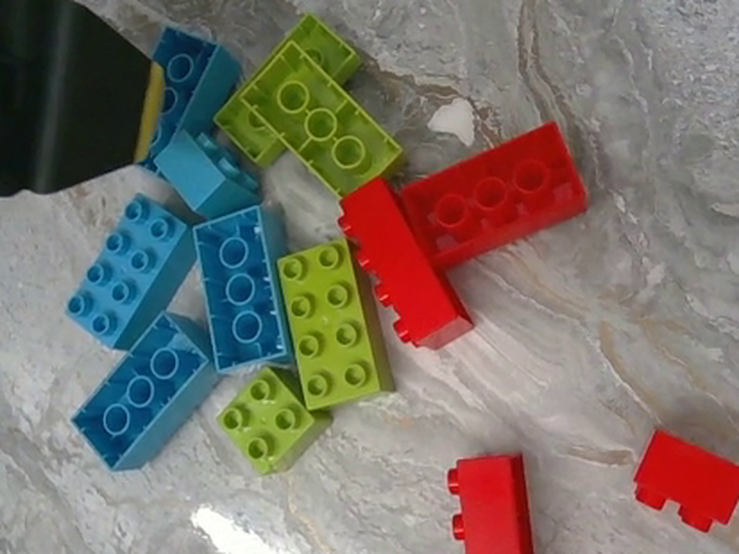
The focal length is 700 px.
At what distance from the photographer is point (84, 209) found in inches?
13.95

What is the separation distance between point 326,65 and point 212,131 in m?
0.063

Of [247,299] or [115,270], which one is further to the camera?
[115,270]

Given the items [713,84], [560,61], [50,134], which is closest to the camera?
[50,134]

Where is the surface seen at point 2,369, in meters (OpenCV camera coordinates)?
(-0.178, 0.046, 0.352)

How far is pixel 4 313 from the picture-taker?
0.359 meters

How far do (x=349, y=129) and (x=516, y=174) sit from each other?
0.238 ft

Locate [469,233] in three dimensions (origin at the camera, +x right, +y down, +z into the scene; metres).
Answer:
(0.039, -0.016, 0.267)

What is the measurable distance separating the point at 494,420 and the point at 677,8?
17.9 centimetres

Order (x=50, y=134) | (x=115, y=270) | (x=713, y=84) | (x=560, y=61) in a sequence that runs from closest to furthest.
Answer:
1. (x=50, y=134)
2. (x=713, y=84)
3. (x=560, y=61)
4. (x=115, y=270)

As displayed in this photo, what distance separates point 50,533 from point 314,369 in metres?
0.157

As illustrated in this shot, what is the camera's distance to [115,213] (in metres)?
0.348

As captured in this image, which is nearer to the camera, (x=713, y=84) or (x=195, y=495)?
(x=713, y=84)

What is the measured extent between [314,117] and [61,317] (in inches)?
6.34

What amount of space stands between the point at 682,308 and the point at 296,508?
0.569ft

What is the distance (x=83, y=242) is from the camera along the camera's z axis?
0.351 meters

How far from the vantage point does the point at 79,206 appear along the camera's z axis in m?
0.355

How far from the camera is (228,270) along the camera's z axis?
11.89 inches

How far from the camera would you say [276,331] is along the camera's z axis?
28.9 cm

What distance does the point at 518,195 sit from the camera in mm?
260

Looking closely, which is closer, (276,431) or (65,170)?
(65,170)

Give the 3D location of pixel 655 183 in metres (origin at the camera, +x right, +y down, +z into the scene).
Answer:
(0.111, -0.036, 0.264)

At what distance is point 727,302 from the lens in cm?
24.6
